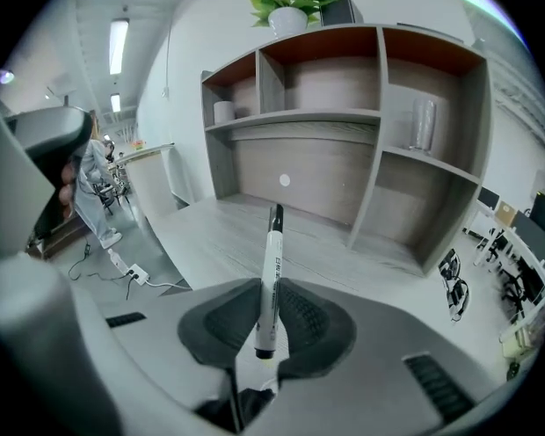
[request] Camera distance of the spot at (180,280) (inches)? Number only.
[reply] 26.9
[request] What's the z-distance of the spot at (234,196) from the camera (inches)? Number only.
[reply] 26.4
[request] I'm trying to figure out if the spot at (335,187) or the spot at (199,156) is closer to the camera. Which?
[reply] spot at (335,187)
